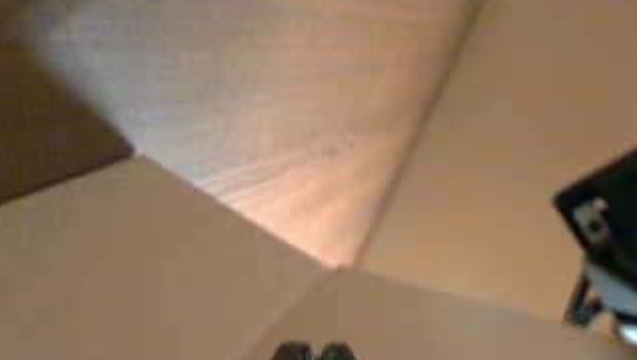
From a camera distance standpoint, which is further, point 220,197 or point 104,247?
point 220,197

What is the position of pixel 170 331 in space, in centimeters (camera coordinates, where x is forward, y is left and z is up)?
(19.3, 4.3, -4.4)

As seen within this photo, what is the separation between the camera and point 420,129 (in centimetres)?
91.3

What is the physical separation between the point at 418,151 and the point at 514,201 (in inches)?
5.98

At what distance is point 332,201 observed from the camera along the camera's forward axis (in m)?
0.65

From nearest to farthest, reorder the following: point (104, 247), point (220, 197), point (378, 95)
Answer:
point (104, 247)
point (220, 197)
point (378, 95)

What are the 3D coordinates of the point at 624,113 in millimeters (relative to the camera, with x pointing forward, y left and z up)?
(832, -397, 87)

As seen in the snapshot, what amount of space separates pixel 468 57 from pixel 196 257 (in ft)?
2.49

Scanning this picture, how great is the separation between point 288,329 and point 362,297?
0.109ft

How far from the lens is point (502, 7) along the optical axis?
2.892 ft

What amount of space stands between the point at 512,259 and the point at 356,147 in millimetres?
404

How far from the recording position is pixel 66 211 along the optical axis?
9.02 inches

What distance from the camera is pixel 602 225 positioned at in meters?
0.27

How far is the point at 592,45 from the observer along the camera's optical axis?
838mm

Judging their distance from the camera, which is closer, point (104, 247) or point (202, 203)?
point (104, 247)

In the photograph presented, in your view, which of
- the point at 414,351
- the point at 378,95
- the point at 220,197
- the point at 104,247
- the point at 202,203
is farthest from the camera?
the point at 378,95

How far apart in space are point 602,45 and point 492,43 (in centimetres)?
14.3

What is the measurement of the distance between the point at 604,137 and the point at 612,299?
67.2 cm

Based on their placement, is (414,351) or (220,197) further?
(220,197)

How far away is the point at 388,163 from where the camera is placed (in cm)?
82.7

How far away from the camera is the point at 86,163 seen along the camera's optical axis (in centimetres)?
25.4

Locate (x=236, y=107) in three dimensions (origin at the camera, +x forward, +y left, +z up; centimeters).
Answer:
(34.9, 4.4, 4.0)

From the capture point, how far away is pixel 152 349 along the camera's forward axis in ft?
0.60
